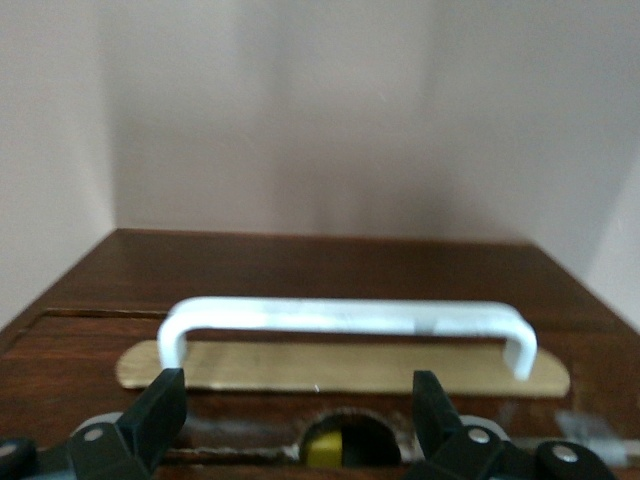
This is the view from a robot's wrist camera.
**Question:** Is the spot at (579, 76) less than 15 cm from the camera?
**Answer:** no

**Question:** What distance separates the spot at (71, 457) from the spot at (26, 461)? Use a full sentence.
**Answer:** The real-world distance between the spot at (71, 457) and the spot at (26, 461) is approximately 1.1 cm.

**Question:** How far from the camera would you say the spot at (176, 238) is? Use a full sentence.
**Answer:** From the viewpoint of this photo, the spot at (176, 238) is 30.2 cm away.

